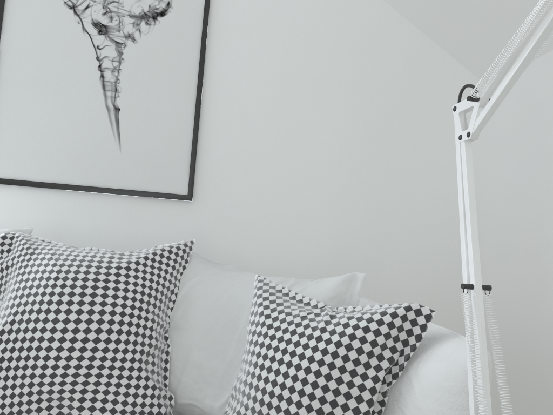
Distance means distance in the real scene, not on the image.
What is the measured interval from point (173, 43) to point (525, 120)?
1.30 m

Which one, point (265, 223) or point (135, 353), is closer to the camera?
point (135, 353)

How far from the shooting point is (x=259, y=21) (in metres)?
1.83

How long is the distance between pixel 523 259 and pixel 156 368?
4.17 feet

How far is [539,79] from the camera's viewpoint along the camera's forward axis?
1660 mm

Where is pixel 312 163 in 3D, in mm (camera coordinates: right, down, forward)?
(140, -169, 1836)

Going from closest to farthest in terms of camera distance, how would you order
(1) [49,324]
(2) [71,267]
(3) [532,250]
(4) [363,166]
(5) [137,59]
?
(1) [49,324]
(2) [71,267]
(3) [532,250]
(5) [137,59]
(4) [363,166]

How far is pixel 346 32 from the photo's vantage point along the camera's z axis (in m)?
1.89

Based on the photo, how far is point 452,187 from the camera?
193 cm

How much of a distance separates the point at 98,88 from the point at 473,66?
4.77 ft

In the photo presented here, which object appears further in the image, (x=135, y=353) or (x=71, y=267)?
(x=71, y=267)

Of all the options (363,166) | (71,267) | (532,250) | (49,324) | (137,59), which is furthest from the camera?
(363,166)

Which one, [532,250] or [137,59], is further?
[137,59]

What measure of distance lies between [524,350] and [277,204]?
0.99m

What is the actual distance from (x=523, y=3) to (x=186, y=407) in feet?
5.14

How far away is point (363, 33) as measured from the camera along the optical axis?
1900mm

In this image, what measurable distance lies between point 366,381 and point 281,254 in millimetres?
931

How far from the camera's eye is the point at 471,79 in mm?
1970

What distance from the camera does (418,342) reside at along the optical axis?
2.96 feet

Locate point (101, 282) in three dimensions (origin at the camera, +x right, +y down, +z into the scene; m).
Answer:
(-0.43, 0.19, 1.19)

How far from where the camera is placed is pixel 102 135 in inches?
66.9

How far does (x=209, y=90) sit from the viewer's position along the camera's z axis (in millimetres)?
1784

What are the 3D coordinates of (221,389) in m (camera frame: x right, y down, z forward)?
(-0.13, 0.45, 1.18)
